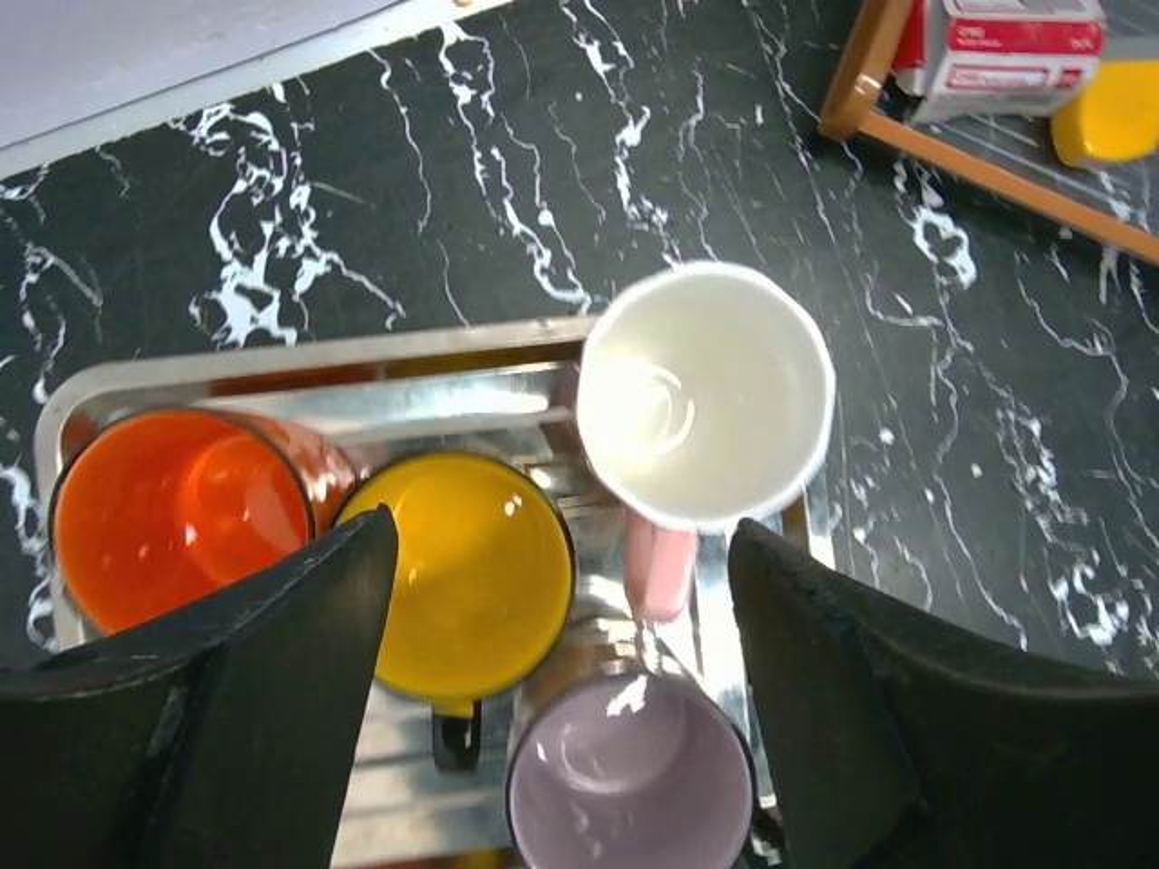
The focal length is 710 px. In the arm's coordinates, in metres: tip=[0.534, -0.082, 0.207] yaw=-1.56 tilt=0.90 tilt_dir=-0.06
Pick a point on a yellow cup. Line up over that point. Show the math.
Yellow cup: pixel (484, 578)
Where the gripper would land: (538, 500)
Error right in the picture ≈ -0.018 m
Error up in the picture ≈ -0.028 m
Picture right, in the arm's axes = (cos(yaw), sin(yaw)) = (cos(-1.56), sin(-1.56)) = (0.011, -1.000)
Picture up, in the arm's axes = (-sin(yaw), cos(yaw)) = (1.000, 0.011)
Move = error right × picture right + error up × picture up = -0.018 × (0.011, -1.000) + (-0.028) × (1.000, 0.011) = (-0.028, 0.018) m
Target = tip + move = (0.534, -0.082) + (-0.028, 0.018) = (0.506, -0.064) m
Length of the move = √((-0.028)² + 0.018²) = 0.033 m
Already lined up (within 0.02 m)? 0.033 ≥ 0.02, so no
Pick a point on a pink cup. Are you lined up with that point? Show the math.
Pink cup: pixel (737, 435)
Where the gripper would land: (538, 500)
Error right in the picture ≈ 0.069 m
Error up in the picture ≈ 0.023 m
Picture right, in the arm's axes = (cos(yaw), sin(yaw)) = (cos(-1.56), sin(-1.56)) = (0.011, -1.000)
Picture up, in the arm's axes = (-sin(yaw), cos(yaw)) = (1.000, 0.011)
Move = error right × picture right + error up × picture up = 0.069 × (0.011, -1.000) + 0.023 × (1.000, 0.011) = (0.024, -0.069) m
Target = tip + move = (0.534, -0.082) + (0.024, -0.069) = (0.558, -0.151) m
Length of the move = √(0.024² + (-0.069)²) = 0.073 m
Lined up (within 0.02 m)? 0.073 ≥ 0.02, so no
